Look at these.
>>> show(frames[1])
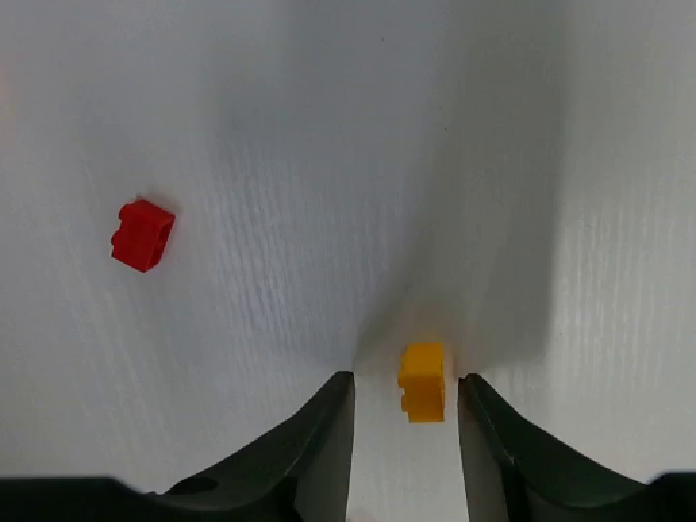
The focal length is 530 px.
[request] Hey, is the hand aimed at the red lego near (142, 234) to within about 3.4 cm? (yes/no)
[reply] no
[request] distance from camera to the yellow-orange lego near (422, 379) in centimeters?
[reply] around 14.2 cm
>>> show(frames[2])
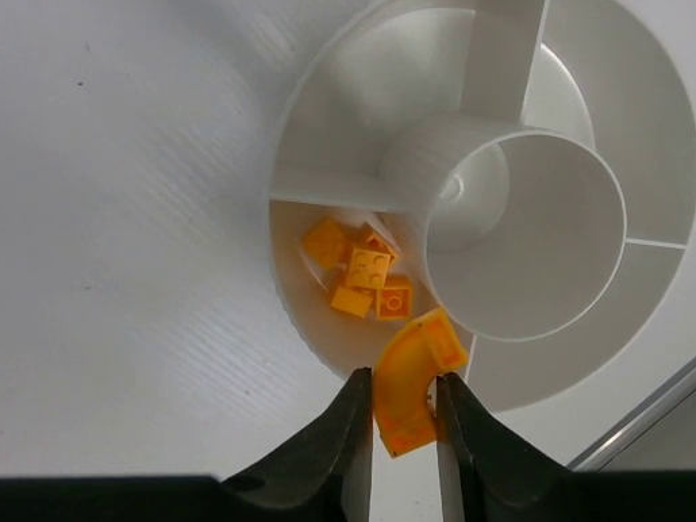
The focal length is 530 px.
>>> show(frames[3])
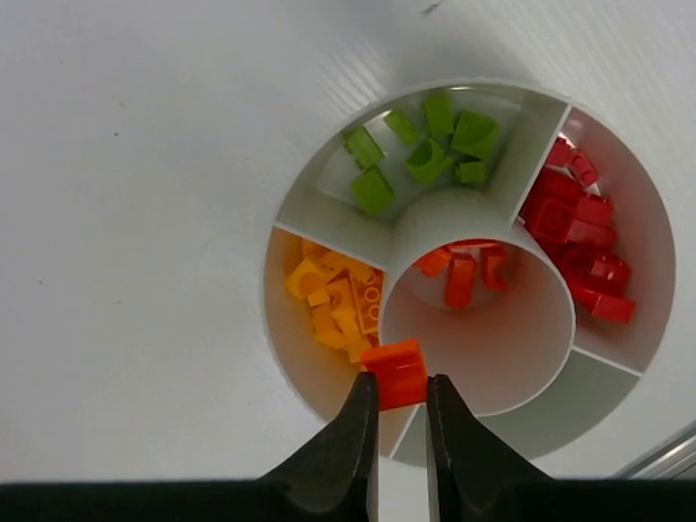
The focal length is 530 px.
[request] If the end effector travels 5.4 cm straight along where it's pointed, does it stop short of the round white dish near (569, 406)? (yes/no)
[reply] no
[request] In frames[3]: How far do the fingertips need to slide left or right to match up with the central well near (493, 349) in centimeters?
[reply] 3.4 cm to the right
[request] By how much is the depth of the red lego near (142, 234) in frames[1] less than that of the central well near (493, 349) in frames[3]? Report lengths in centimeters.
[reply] 7.5 cm
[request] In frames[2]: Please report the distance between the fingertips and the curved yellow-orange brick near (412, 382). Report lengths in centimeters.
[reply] around 0.5 cm
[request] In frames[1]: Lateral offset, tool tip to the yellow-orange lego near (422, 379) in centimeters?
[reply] 0.5 cm to the right
